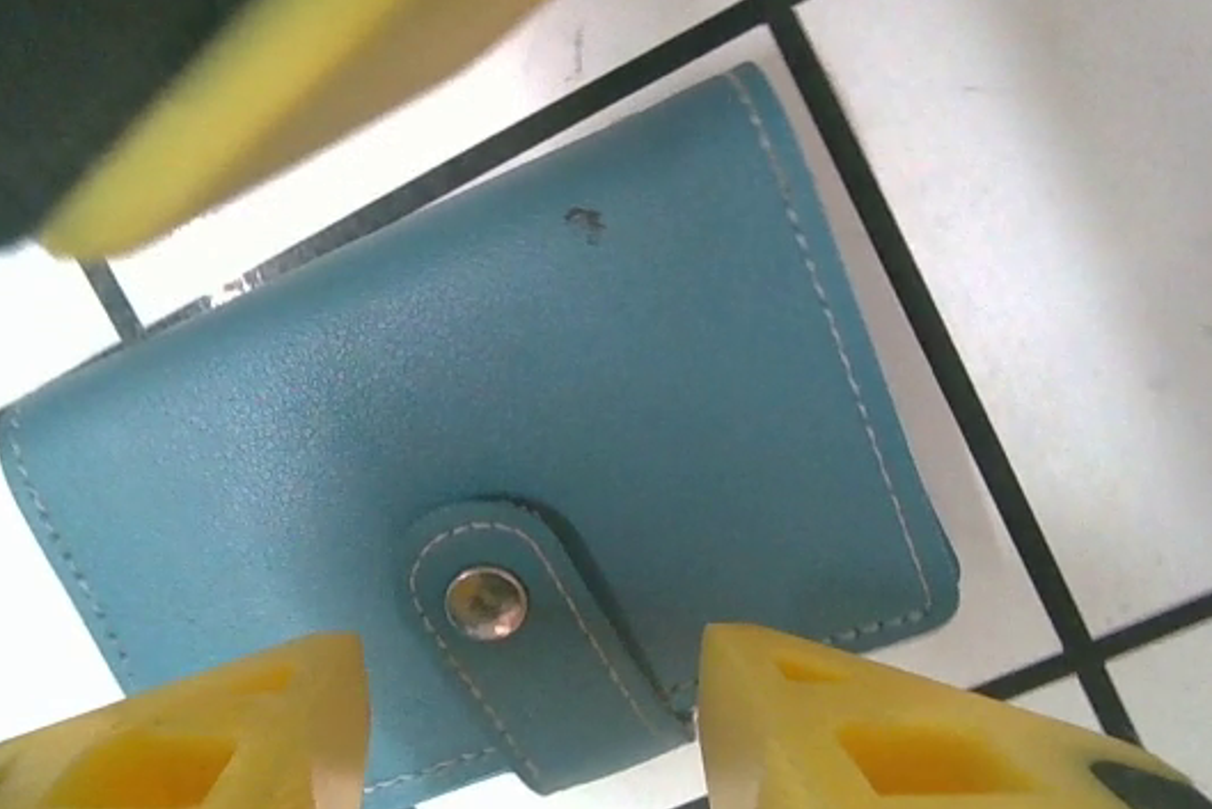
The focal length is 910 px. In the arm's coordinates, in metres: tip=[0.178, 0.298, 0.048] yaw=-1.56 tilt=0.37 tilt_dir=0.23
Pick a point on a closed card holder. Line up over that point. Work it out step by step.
Closed card holder: at (466, 402)
Spot straight below the gripper: (540, 613)
Gap right in the picture: about -0.009 m
Gap up in the picture: about 0.026 m
Picture right, in the arm's axes = (cos(yaw), sin(yaw)) = (cos(-1.56), sin(-1.56)) = (0.011, -1.000)
Picture up, in the arm's axes = (-sin(yaw), cos(yaw)) = (1.000, 0.011)
Move = gap right * picture right + gap up * picture up = -0.009 * (0.011, -1.000) + 0.026 * (1.000, 0.011) = (0.026, 0.009) m
Target = tip + move = (0.178, 0.298) + (0.026, 0.009) = (0.204, 0.307) m
Length of the move = sqrt(0.026^2 + 0.009^2) = 0.028 m
Already lined up (within 0.02 m)? 0.028 >= 0.02, so no
